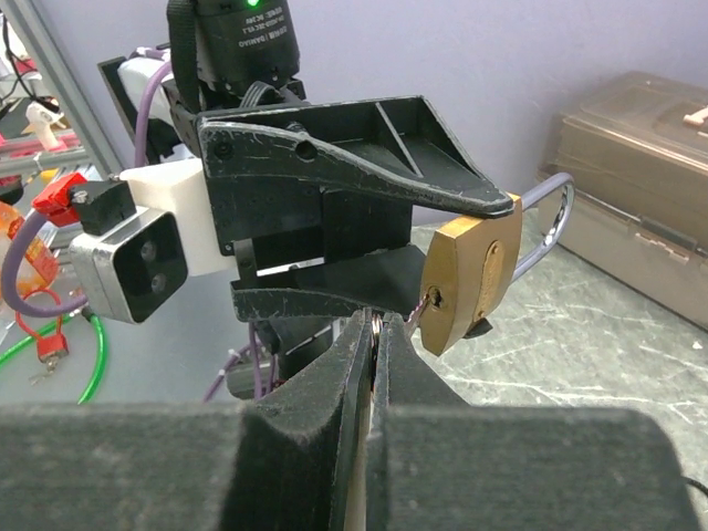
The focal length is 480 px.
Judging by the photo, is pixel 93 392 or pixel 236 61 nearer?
pixel 236 61

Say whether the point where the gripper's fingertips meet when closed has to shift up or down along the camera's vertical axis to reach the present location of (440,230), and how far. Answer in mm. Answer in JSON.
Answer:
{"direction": "up", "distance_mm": 30}

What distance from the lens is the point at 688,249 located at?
0.526m

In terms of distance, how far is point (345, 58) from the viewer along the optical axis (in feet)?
2.167

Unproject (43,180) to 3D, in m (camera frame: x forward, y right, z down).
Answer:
(1.185, -0.724, -0.199)

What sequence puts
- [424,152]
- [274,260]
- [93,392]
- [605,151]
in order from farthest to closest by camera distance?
1. [93,392]
2. [605,151]
3. [274,260]
4. [424,152]

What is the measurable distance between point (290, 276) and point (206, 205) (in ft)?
0.170

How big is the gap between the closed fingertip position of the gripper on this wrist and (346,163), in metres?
0.070

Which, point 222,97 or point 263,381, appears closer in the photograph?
point 222,97

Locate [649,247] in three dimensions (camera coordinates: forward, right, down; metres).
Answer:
(0.564, 0.368, -0.023)

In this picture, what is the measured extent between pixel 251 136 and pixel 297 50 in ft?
0.374

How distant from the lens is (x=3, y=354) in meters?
0.725

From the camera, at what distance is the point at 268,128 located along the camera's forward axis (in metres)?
0.192

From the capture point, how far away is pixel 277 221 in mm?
233

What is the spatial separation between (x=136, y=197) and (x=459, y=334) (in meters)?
0.158

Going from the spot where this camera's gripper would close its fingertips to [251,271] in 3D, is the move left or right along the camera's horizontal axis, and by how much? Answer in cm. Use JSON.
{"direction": "left", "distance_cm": 5.8}

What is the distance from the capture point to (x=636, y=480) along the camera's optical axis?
29 mm

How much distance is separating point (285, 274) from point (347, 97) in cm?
51.6

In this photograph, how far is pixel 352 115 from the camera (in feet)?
0.697

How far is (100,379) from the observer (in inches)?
26.23

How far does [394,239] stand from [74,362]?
2.019 ft

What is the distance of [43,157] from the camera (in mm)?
1179

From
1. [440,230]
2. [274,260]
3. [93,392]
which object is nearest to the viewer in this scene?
[440,230]

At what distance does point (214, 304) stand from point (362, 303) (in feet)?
1.830

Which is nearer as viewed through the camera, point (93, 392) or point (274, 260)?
point (274, 260)

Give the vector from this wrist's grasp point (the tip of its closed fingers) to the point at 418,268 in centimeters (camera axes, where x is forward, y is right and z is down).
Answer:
(9.4, 2.5, -1.7)

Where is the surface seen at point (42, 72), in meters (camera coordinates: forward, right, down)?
(0.628, -0.386, -0.241)
